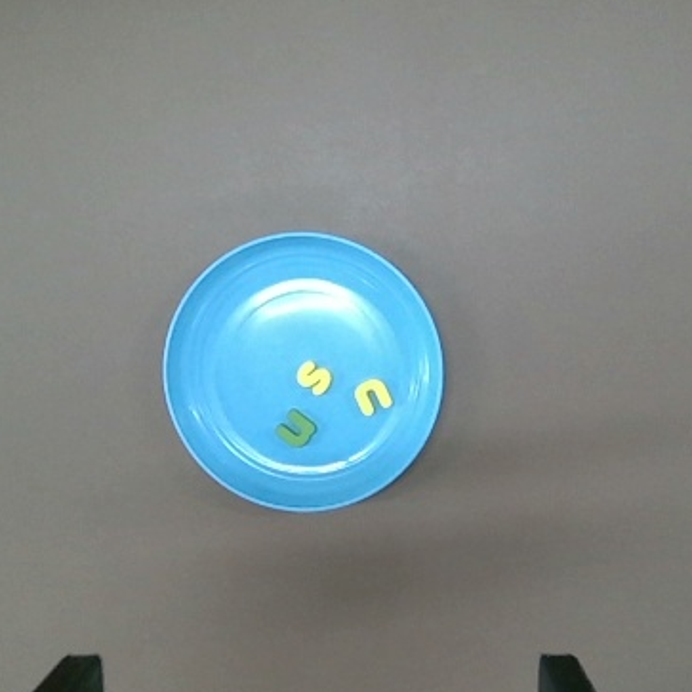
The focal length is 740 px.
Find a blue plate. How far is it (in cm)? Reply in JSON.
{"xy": [302, 368], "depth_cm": 53.8}
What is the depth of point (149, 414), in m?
0.554
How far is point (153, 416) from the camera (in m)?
0.554
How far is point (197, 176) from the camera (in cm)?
53.2
